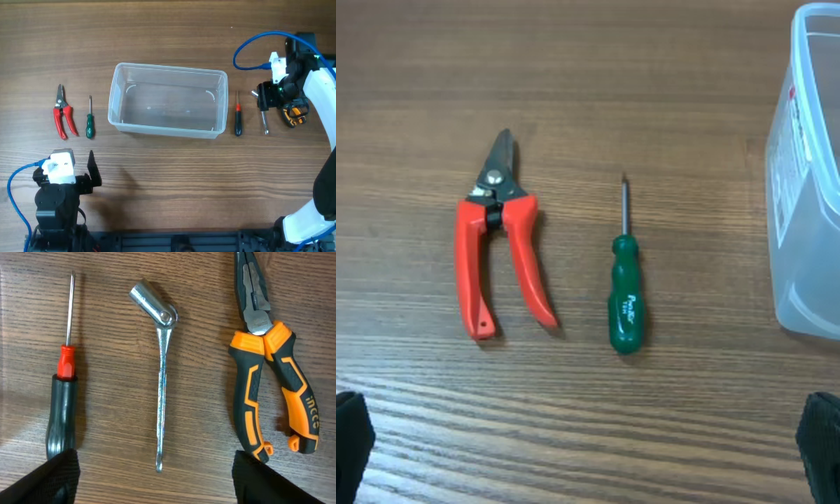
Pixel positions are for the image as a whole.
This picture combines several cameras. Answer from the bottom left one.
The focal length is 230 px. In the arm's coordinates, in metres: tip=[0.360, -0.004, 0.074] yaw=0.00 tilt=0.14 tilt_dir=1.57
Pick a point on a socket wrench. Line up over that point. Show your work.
Socket wrench: at (161, 372)
Spot straight below the gripper: (156, 393)
Error right in the image: about 0.003 m
Error up in the image: about 0.018 m
Image right, in the arm's axes = (cos(yaw), sin(yaw)) = (cos(0.00), sin(0.00)) = (1.000, 0.000)
Image up, in the arm's axes = (-sin(yaw), cos(yaw)) = (0.000, 1.000)
Move = error right * image right + error up * image up = 0.003 * (1.000, 0.000) + 0.018 * (0.000, 1.000) = (0.003, 0.018) m
Goal = tip + move = (0.360, -0.004) + (0.003, 0.018) = (0.363, 0.014) m
Distance to move = sqrt(0.003^2 + 0.018^2) = 0.018 m
Lined up to begin with (within 0.02 m)? 0.018 < 0.02, so yes
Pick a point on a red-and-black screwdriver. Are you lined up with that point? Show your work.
Red-and-black screwdriver: at (63, 403)
Spot straight below the gripper: (156, 393)
Error right in the image: about -0.068 m
Error up in the image: about -0.005 m
Image right, in the arm's axes = (cos(yaw), sin(yaw)) = (cos(0.00), sin(0.00)) = (1.000, 0.000)
Image up, in the arm's axes = (-sin(yaw), cos(yaw)) = (0.000, 1.000)
Move = error right * image right + error up * image up = -0.068 * (1.000, 0.000) + (-0.005) * (0.000, 1.000) = (-0.068, -0.005) m
Goal = tip + move = (0.360, -0.004) + (-0.068, -0.005) = (0.292, -0.009) m
Distance to move = sqrt((-0.068)^2 + (-0.005)^2) = 0.068 m
Lined up (within 0.02 m)? 0.068 >= 0.02, so no
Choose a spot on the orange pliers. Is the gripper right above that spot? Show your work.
Orange pliers: at (293, 379)
Spot straight below the gripper: (156, 393)
Error right in the image: about 0.092 m
Error up in the image: about 0.017 m
Image right, in the arm's axes = (cos(yaw), sin(yaw)) = (cos(0.00), sin(0.00)) = (1.000, 0.000)
Image up, in the arm's axes = (-sin(yaw), cos(yaw)) = (0.000, 1.000)
Move = error right * image right + error up * image up = 0.092 * (1.000, 0.000) + 0.017 * (0.000, 1.000) = (0.092, 0.017) m
Goal = tip + move = (0.360, -0.004) + (0.092, 0.017) = (0.452, 0.013) m
Distance to move = sqrt(0.092^2 + 0.017^2) = 0.094 m
Lined up (within 0.02 m)? 0.094 >= 0.02, so no
